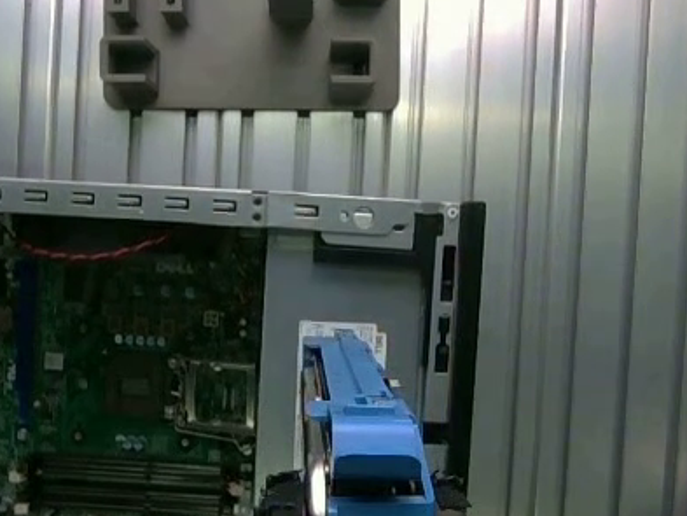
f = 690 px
How far is the spot at pixel column 334, row 429 from me, looking through this camera?
Answer:
~13.9 cm
At what distance from the camera does the spot at pixel column 352, row 401 appear?
Answer:
~16.2 cm
Give me the direct distance from the spot at pixel column 334, row 429 to the spot at pixel column 367, row 406.
Answer:
~1.4 cm
The spot at pixel column 499, row 275 vs the spot at pixel column 338, row 303: is the first one farther from the camera?
Answer:
yes
How far back from the lens is the spot at pixel column 289, row 287?
Answer:
~33.4 cm
